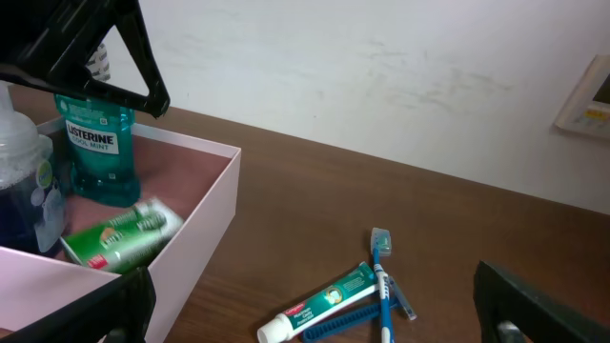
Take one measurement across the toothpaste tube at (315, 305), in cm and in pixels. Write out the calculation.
Actual size ≈ 2.0 cm
Endpoints: (310, 297), (323, 318)
Size in pixels = √((323 - 310)² + (318 - 297)²) = 25 px
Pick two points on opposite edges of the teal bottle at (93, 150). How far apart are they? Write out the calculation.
Actual size ≈ 6.6 cm
Endpoints: (70, 152), (132, 147)
Size in pixels = √((132 - 70)² + (152 - 147)²) = 62 px
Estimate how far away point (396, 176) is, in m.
0.573
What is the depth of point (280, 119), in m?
0.634
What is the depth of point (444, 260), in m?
0.389
